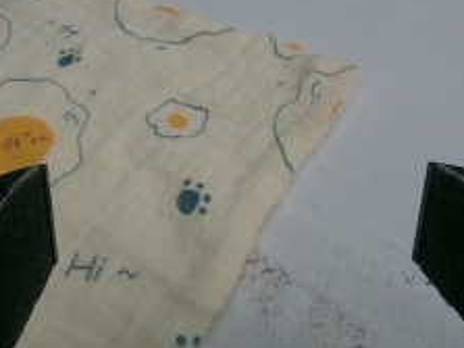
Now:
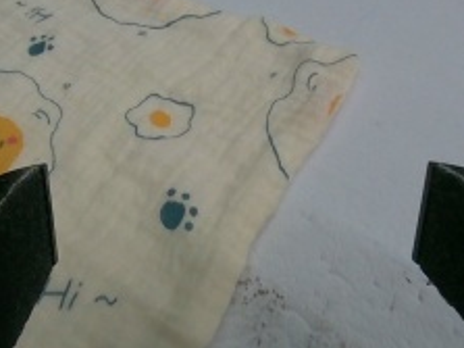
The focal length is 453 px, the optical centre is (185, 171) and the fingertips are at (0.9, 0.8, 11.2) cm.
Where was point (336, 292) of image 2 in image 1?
[336, 271]
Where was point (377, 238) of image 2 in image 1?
[375, 226]
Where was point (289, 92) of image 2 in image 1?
[295, 99]
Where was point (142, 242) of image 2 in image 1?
[160, 224]
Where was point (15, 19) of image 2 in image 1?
[46, 35]
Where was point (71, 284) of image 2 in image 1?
[96, 259]
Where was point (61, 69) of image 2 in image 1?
[88, 78]
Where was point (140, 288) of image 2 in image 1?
[158, 263]
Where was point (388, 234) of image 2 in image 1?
[384, 222]
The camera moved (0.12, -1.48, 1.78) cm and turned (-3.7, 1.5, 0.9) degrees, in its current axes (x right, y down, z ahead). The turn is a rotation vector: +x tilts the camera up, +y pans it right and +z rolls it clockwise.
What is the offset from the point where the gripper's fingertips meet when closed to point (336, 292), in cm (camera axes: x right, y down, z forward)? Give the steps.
Same point in image 1: (336, 271)
Lens distortion: small
Corrected for the turn = (336, 271) rotated by (3.7, -1.5, -0.9) degrees = (323, 238)
Parallax in y = 238 − 292 = -54 px
Pixels from centre = 238 − 171 = 67 px
Depth = (focal length × move down − pixels from centre × move ahead) / parallax = (453 × (-1.48) − 67 × 1.78) / (-54) = (-670.44 − 119.26) / (-54) = -789.7 / (-54) = 14.6 cm
Right of the camera = (x − centre x) × depth / focal length = (336 − 185) × 14.6 / 453 = 4.9 cm
Down from the camera = (y − centre y) × depth / focal length = (292 − 171) × 14.6 / 453 = 3.9 cm
From the fingertips = (right, down, depth) − fingertips = (4.9, 3.9, 14.6) − (0.9, 0.8, 11.2) = (4.0, 3.1, 3.4) cm
Would the fingertips close on that exact spot? no
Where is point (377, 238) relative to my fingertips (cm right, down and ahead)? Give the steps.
Same point in image 1: (375, 226)
Lens distortion: small
Corrected for the turn = (375, 226) rotated by (3.7, -1.5, -0.9) degrees = (361, 193)
Parallax in y = 193 − 238 = -45 px
Pixels from centre = 193 − 171 = 22 px
Depth = (focal length × move down − pixels from centre × move ahead) / parallax = (453 × (-1.48) − 22 × 1.78) / (-45) = (-670.44 − 39.16) / (-45) = -709.6 / (-45) = 15.8 cm
Right of the camera = (x − centre x) × depth / focal length = (377 − 185) × 15.8 / 453 = 6.7 cm
Down from the camera = (y − centre y) × depth / focal length = (238 − 171) × 15.8 / 453 = 2.3 cm
From the fingertips = (right, down, depth) − fingertips = (6.7, 2.3, 15.8) − (0.9, 0.8, 11.2) = (5.8, 1.5, 4.6) cm
Would the fingertips close on that exact spot? no
